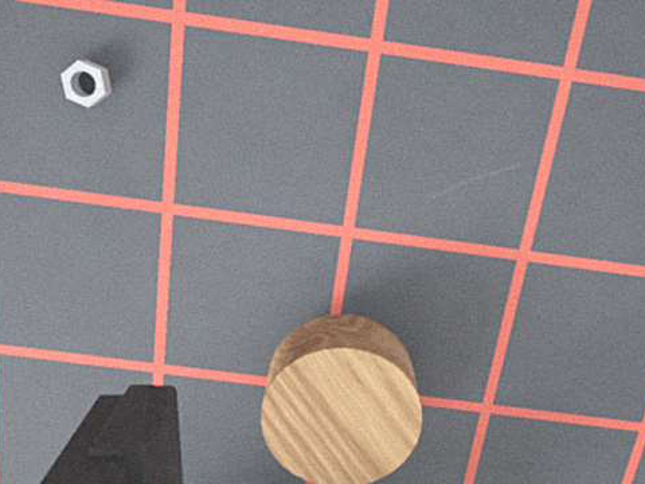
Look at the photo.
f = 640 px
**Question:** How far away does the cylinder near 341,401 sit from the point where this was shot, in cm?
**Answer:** The cylinder near 341,401 lies at roughly 16.6 cm from the camera.

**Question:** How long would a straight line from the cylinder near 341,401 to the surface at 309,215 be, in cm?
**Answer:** The cylinder near 341,401 and the surface at 309,215 sit about 4.9 cm from each other.

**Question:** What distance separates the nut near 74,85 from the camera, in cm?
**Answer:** The nut near 74,85 appears at a camera distance of 16.0 cm.

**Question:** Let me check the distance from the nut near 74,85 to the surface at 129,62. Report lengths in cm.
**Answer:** The nut near 74,85 and the surface at 129,62 are 1.5 cm apart.

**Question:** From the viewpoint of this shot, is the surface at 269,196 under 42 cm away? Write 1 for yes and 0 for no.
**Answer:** 1

